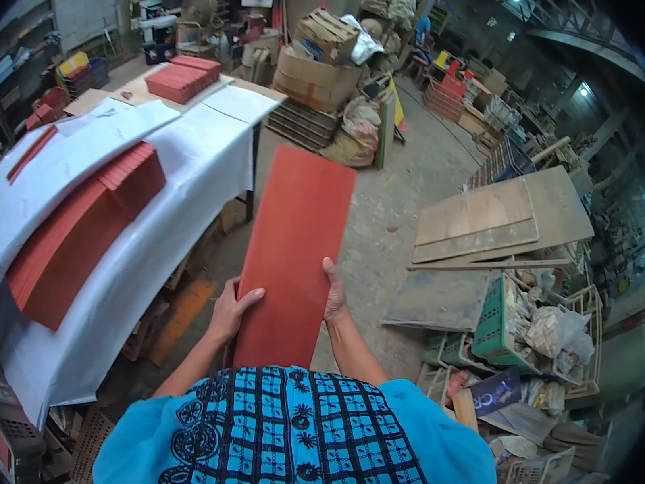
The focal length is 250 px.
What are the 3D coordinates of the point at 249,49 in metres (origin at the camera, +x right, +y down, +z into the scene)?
(-0.603, -1.688, 1.612)

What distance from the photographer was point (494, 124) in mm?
2538

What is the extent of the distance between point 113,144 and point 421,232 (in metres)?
1.822

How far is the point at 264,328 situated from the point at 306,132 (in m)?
1.649

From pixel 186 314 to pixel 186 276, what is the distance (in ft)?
0.682

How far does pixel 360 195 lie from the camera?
1797 millimetres

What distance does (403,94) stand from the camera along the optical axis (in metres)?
2.655

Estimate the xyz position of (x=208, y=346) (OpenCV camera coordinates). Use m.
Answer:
(-0.170, 0.157, 0.320)

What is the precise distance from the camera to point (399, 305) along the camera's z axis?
1.394 m

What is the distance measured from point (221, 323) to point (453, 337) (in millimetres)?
1186

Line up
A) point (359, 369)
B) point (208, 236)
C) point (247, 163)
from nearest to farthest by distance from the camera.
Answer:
point (359, 369) → point (247, 163) → point (208, 236)

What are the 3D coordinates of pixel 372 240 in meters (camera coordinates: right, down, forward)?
(0.330, -0.013, 1.612)

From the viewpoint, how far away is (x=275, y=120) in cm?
173.8

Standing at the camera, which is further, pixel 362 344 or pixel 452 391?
pixel 452 391

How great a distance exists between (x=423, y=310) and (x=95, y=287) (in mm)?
1419

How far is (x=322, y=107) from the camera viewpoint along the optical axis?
4.925ft

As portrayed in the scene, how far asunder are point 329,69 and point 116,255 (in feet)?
4.854

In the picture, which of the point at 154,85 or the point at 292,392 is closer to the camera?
the point at 292,392

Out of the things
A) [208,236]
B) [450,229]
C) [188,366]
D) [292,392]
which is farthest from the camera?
[450,229]

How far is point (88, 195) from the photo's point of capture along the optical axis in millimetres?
401

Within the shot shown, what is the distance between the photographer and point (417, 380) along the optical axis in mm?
1245

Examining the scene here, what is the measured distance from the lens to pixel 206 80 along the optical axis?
84.4cm

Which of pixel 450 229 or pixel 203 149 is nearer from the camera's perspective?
pixel 203 149
